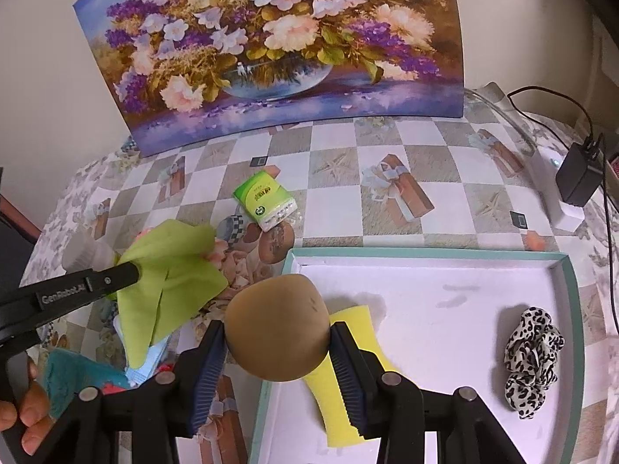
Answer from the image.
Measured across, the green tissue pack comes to 47 mm.
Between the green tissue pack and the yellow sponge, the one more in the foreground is the yellow sponge.
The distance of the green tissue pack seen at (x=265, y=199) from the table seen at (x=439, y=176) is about 204 mm.
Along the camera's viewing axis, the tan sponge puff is 109 mm out.
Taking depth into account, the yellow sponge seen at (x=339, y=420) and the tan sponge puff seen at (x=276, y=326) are 106 mm apart.
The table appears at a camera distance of 257 mm.
